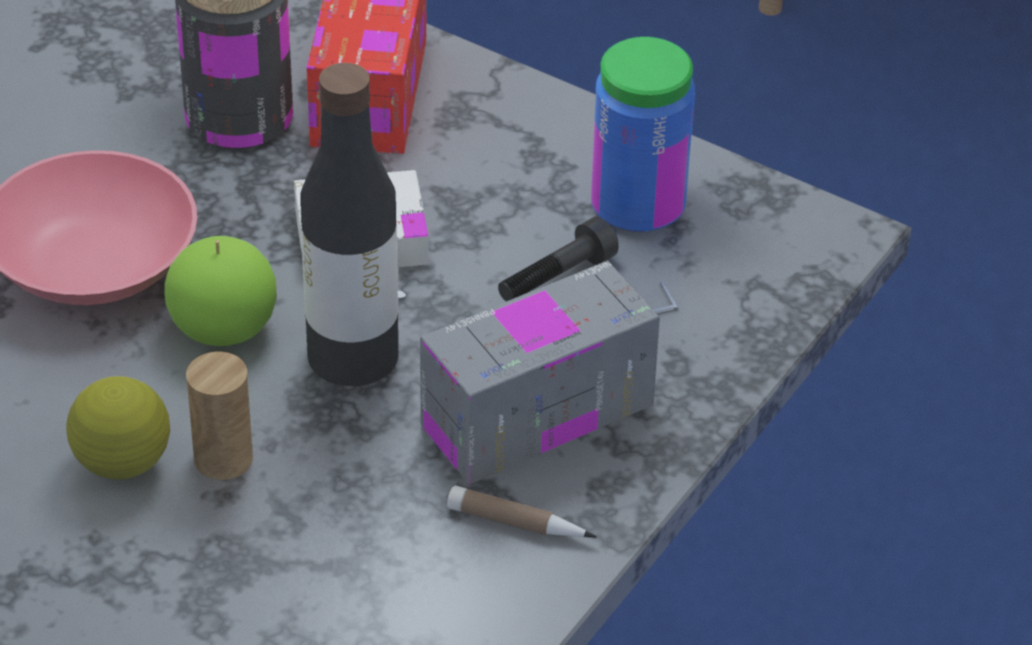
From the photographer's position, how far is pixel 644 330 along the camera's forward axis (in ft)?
5.775

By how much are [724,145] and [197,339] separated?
1.541m

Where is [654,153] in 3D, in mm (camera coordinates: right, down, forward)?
(92, -113, 1880)

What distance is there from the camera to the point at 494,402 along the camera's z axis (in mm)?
1723

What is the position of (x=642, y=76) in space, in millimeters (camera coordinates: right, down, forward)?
(84, -163, 1859)

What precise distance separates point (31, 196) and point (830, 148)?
60.60 inches

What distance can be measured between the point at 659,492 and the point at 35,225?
0.475 m

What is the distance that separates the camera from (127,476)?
173.9cm

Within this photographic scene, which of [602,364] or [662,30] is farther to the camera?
[662,30]

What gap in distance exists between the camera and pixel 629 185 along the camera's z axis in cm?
190.1

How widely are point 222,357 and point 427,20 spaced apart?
5.769 ft

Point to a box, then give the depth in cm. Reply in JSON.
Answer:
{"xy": [538, 371], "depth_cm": 172.7}

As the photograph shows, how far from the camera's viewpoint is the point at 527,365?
1.726 meters

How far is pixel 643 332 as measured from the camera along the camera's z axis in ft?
5.777

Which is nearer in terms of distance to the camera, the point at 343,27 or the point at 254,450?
the point at 254,450

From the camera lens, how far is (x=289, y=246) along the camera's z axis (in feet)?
6.295

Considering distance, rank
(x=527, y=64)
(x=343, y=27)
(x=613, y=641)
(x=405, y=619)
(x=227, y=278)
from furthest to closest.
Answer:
1. (x=527, y=64)
2. (x=613, y=641)
3. (x=343, y=27)
4. (x=227, y=278)
5. (x=405, y=619)

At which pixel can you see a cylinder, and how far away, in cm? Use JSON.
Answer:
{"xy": [219, 415], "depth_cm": 172.2}

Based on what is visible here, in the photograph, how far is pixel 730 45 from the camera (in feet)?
11.220
